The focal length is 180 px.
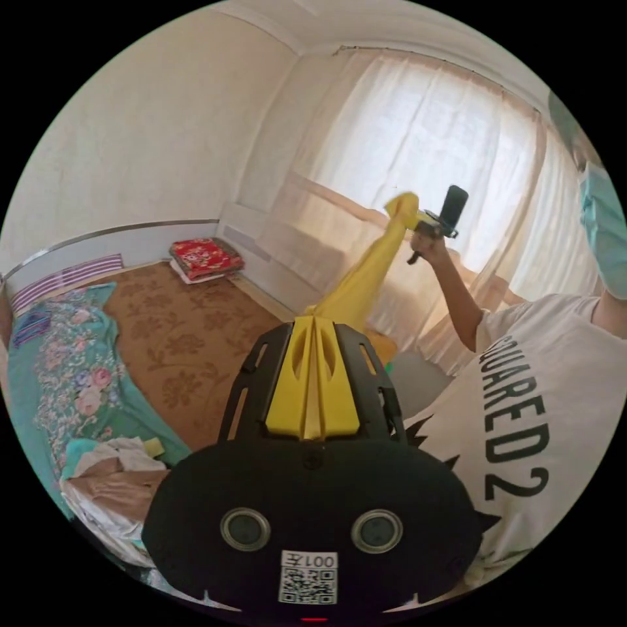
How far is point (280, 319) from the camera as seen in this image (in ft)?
4.246
